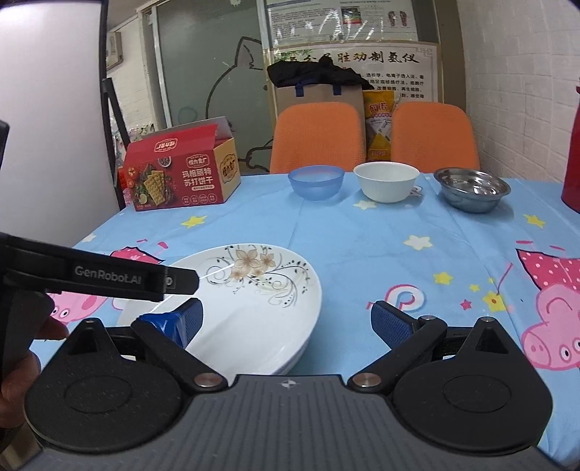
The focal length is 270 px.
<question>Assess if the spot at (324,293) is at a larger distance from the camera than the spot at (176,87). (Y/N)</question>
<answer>N</answer>
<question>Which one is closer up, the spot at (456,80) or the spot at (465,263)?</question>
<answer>The spot at (465,263)</answer>
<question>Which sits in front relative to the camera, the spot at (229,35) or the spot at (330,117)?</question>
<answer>The spot at (330,117)</answer>
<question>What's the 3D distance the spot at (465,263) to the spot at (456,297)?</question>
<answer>6.5 cm</answer>
